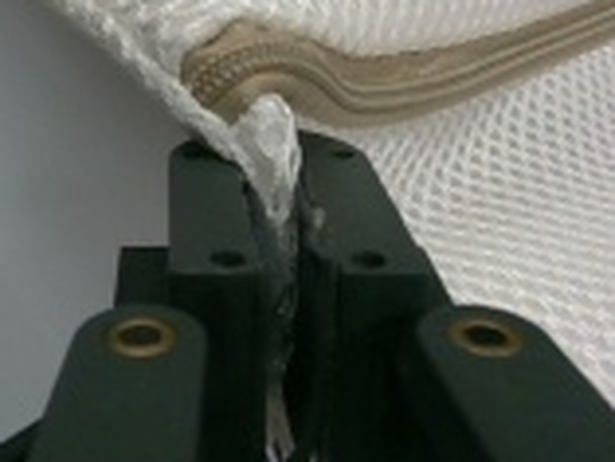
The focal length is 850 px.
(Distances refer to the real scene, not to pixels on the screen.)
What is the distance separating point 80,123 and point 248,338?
0.128m

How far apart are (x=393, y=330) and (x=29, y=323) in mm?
97

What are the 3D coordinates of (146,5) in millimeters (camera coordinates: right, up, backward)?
(-24, 33, -121)

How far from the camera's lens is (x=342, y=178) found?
102mm

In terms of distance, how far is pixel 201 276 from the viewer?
80mm

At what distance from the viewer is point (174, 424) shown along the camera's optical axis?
0.062m

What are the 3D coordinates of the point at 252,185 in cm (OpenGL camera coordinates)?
(-0.7, 0.6, -10.3)

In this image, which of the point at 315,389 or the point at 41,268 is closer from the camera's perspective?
the point at 315,389

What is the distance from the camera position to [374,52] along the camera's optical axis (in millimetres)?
159

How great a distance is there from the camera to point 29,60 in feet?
0.663

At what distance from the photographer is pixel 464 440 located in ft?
0.212

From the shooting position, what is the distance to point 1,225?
170mm

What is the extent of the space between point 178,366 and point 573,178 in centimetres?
14.4

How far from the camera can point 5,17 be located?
0.687 feet

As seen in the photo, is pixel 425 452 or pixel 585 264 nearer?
pixel 425 452

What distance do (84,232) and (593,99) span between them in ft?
0.402

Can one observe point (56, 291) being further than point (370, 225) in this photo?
Yes

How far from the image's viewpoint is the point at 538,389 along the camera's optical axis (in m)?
0.069

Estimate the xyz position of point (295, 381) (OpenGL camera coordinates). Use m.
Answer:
(-0.002, -0.016, -0.094)

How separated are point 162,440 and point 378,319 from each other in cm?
2.9

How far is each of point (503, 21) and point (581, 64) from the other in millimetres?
33
